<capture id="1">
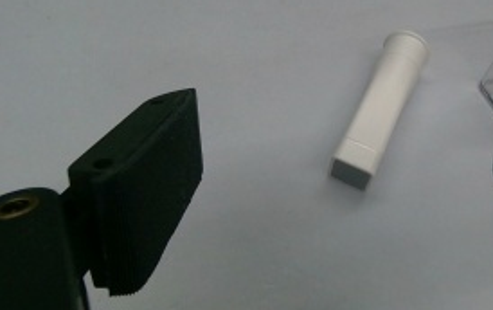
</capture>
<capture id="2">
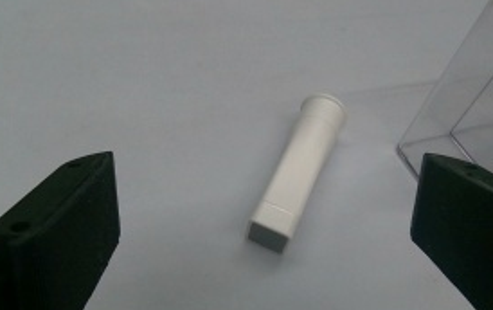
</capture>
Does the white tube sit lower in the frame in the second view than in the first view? Yes
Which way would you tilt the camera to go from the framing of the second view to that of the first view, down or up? Down
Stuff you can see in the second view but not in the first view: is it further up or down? Up
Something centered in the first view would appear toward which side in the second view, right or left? Left
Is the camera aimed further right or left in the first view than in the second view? Left
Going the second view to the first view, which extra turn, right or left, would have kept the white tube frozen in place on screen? Right
